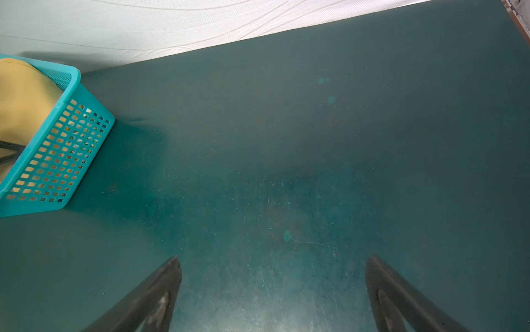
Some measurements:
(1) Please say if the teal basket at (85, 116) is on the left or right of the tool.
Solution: left
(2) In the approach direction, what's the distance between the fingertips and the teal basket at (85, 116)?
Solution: 11.3 in
